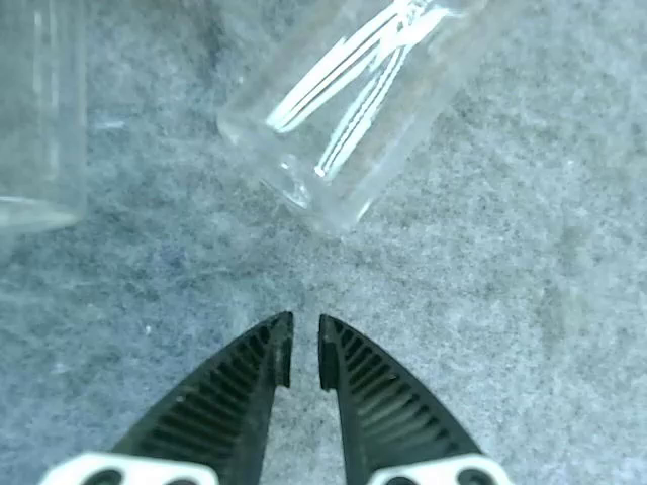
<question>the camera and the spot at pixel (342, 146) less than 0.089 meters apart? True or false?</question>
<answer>false</answer>
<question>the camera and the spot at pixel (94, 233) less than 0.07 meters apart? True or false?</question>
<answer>false</answer>
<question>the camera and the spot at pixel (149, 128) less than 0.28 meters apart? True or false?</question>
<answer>true</answer>
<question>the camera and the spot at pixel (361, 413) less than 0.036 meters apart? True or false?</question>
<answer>false</answer>
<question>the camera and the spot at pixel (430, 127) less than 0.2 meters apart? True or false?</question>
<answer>true</answer>
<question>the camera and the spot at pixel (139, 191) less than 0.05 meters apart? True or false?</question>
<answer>false</answer>
